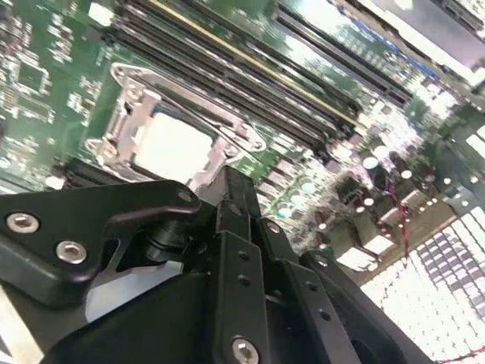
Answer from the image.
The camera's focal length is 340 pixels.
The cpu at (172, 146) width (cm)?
I'd put it at 4.5 centimeters.
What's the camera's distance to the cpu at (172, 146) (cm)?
Depth: 21.5 centimeters.
